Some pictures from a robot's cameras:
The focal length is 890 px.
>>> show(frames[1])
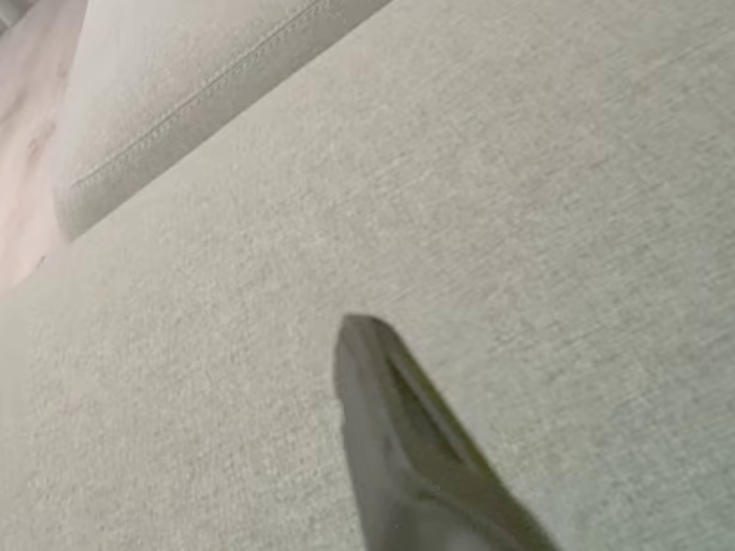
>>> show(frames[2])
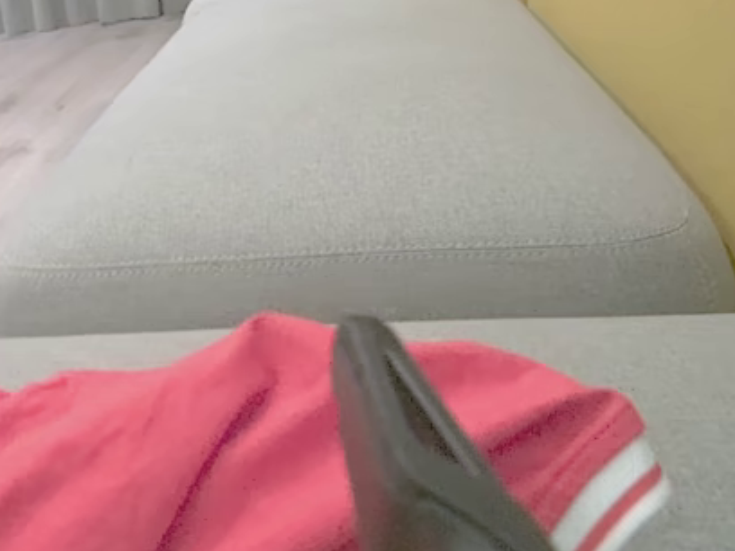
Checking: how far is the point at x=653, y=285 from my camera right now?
25.8 in
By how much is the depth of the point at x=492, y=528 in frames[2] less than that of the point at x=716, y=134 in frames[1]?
6.2 in
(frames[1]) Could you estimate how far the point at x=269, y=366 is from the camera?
10.6 in
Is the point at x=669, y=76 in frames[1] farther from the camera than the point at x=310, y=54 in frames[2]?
No
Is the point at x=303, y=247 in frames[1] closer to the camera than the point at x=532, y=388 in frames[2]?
No
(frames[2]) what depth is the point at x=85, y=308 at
25.4 in
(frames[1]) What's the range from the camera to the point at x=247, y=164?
15.0 in
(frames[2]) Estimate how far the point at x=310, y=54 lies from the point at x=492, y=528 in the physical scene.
40.7 in
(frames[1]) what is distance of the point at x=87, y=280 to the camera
15.8 in
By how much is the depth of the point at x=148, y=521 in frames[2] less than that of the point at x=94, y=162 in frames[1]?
16.7 in
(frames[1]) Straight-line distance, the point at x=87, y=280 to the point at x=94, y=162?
11.6 in
